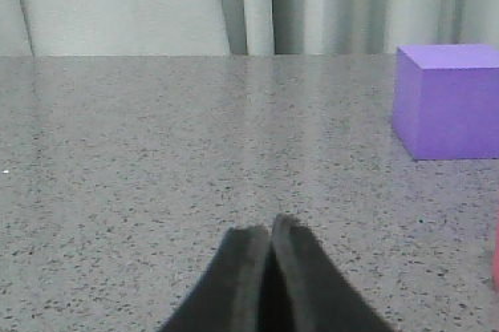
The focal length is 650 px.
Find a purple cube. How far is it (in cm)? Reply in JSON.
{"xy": [455, 102], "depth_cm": 39.4}
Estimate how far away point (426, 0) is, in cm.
65.2
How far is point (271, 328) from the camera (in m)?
0.103
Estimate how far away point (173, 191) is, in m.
0.367
